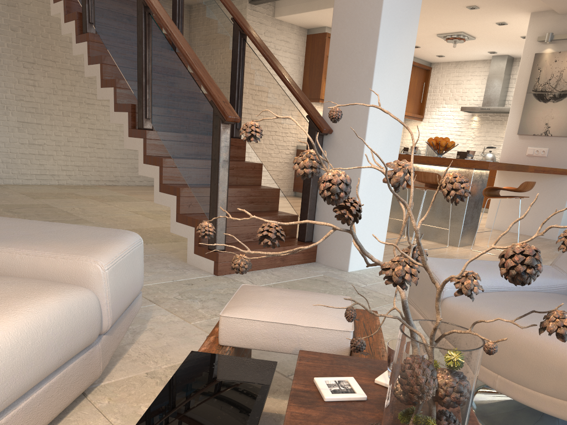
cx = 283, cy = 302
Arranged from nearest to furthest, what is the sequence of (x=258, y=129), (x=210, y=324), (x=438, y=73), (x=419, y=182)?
(x=258, y=129)
(x=210, y=324)
(x=419, y=182)
(x=438, y=73)

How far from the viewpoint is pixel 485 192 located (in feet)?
16.4

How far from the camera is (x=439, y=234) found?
5.43m

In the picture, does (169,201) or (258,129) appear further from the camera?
(169,201)

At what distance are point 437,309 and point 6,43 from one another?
8.10 m

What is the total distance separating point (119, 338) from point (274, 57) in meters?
3.05

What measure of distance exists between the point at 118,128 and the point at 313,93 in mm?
3351

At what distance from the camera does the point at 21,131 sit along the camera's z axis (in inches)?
279

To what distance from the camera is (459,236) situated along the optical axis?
17.3ft

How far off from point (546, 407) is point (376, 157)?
259cm

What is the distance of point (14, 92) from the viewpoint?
22.6 feet

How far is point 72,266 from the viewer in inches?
63.8

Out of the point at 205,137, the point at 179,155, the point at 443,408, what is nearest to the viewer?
the point at 443,408

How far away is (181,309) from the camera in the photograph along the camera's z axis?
104 inches

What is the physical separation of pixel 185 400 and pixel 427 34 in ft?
28.0

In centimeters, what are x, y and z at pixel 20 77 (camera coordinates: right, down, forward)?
(-375, -321, 690)

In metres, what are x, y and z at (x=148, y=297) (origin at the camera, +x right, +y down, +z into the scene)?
(-0.77, -0.03, 2.77)

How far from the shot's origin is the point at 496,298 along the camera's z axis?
1795 mm

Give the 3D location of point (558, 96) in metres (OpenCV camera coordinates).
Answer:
(3.52, -2.63, 6.17)

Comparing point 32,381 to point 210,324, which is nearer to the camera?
point 32,381

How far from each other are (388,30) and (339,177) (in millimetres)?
3327

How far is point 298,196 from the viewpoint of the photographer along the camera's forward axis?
396cm

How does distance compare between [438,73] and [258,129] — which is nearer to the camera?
[258,129]
